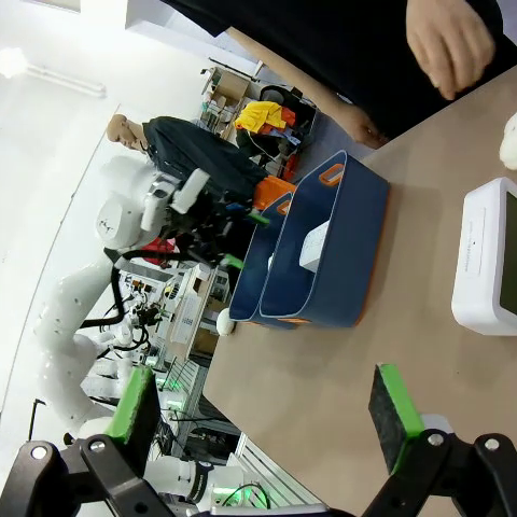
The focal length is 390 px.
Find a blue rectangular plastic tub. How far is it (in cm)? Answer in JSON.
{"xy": [327, 296], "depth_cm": 53.3}
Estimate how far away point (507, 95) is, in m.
0.388
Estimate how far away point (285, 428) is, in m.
0.640
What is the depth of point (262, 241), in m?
0.935
